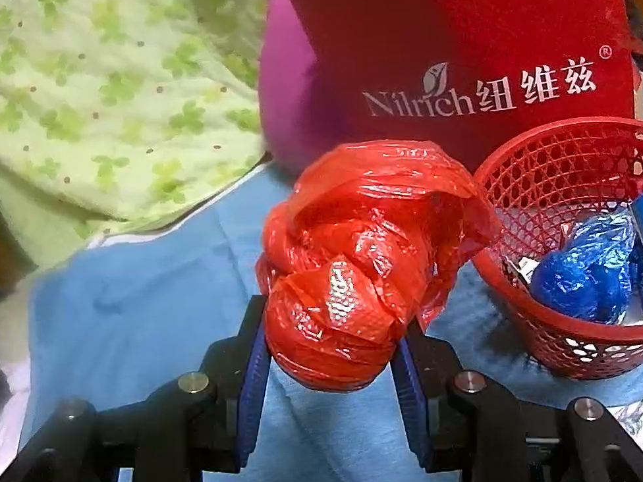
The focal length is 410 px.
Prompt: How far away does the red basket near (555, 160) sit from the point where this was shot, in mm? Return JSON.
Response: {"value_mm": 348}

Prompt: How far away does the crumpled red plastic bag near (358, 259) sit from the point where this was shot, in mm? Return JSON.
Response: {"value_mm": 92}

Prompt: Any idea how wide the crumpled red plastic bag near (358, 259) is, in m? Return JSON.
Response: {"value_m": 0.071}

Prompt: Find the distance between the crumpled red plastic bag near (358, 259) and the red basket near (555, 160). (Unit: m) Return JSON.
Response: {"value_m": 0.340}

